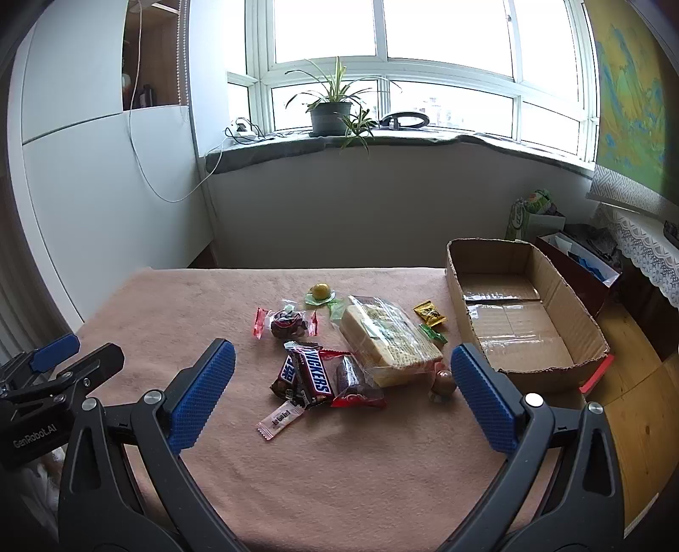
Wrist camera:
the spot at x=410, y=312 / the spot at x=290, y=205 distance (inches) ... 23.7
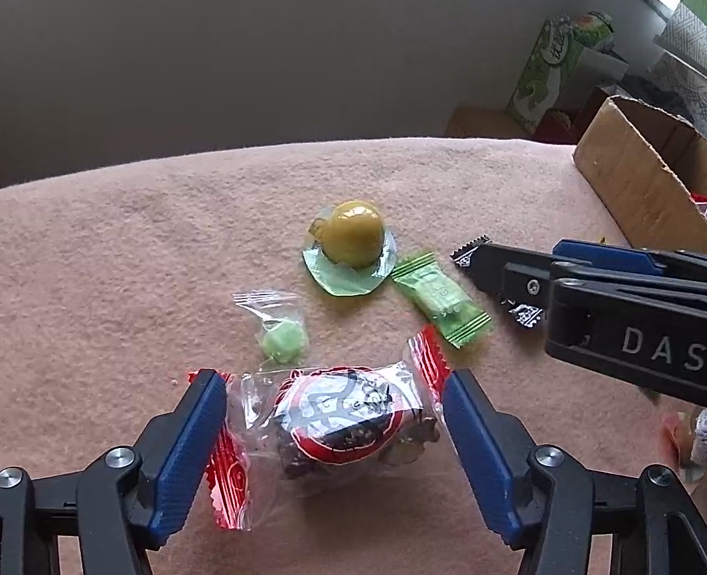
the spot at x=427, y=514 / the spot at x=341, y=438 distance (inches) ... 1.9
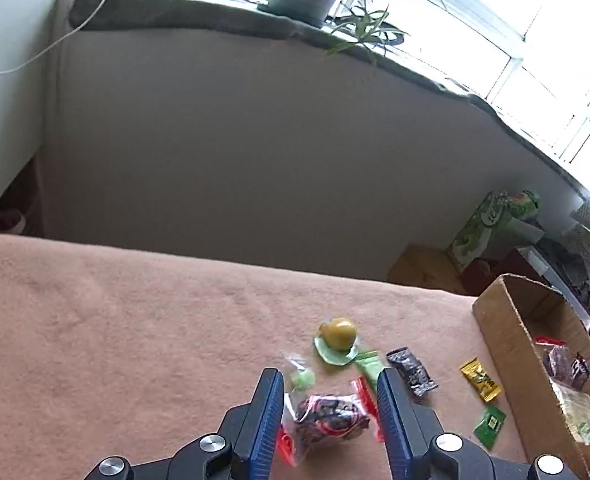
the spot at x=58, y=292 / the spot at x=156, y=231 distance (inches) ... 22.0
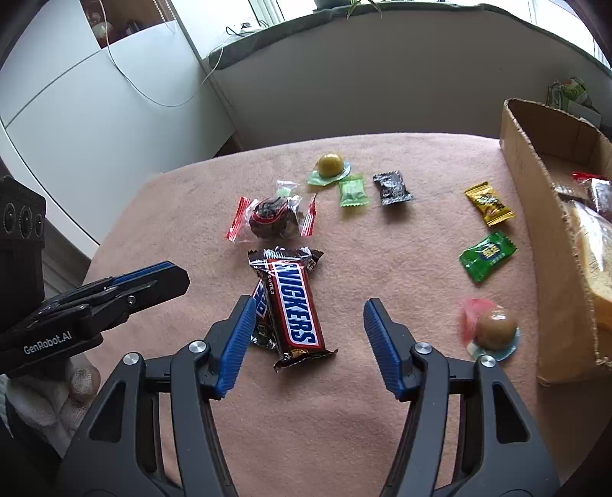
the spot at x=477, y=260 / the spot at x=178, y=336 distance (inches) ... 9.6
